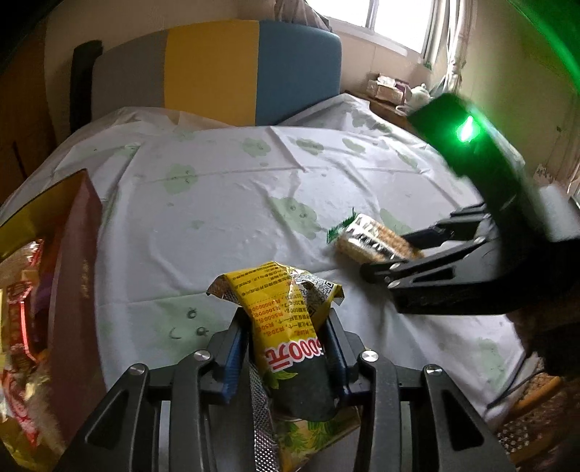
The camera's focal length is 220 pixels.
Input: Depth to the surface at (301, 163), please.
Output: 30.0 cm.
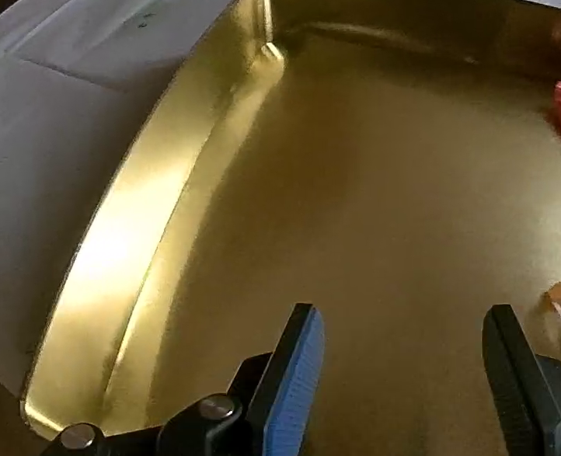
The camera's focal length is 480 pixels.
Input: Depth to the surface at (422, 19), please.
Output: 26.8 cm.
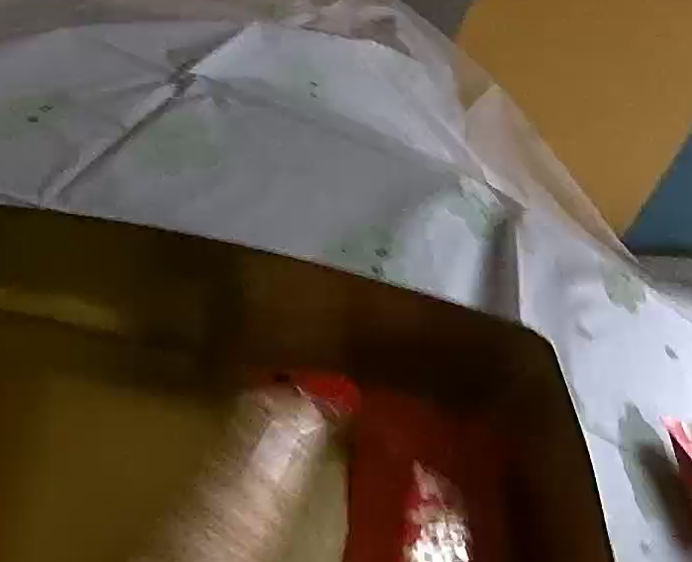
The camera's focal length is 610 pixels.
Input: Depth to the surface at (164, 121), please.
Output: 34.4 cm.
